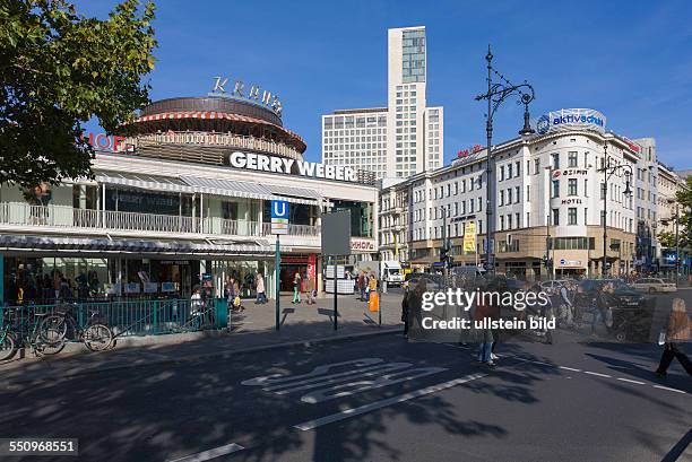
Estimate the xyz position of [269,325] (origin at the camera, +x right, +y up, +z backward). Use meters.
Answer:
(-2.63, -3.27, -18.67)

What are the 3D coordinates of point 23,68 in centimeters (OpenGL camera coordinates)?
(-561, 283, -942)

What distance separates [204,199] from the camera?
30.9 meters

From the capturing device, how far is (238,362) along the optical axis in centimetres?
1222

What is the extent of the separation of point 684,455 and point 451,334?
10891 millimetres

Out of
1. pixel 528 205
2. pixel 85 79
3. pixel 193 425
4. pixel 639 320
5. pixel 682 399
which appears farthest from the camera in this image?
pixel 528 205

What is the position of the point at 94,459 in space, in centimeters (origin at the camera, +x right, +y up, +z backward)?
(-271, -246, -583)

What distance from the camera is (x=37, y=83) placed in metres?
9.80

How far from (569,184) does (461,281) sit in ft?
122

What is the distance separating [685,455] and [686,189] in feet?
234

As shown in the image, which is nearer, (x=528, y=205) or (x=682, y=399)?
(x=682, y=399)

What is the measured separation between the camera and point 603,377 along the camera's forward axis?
33.1 feet

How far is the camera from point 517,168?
66562mm

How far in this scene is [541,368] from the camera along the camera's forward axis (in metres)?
11.0

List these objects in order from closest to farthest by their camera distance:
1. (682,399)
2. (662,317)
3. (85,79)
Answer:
1. (682,399)
2. (85,79)
3. (662,317)

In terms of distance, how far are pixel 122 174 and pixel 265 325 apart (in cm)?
1394

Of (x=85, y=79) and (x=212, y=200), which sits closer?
(x=85, y=79)

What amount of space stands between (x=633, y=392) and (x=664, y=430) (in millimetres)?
2213

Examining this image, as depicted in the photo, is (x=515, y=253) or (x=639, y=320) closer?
(x=639, y=320)

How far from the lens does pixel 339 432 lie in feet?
22.1

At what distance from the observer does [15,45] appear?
8266 millimetres

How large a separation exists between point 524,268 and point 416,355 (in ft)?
181

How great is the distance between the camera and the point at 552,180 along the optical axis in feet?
206
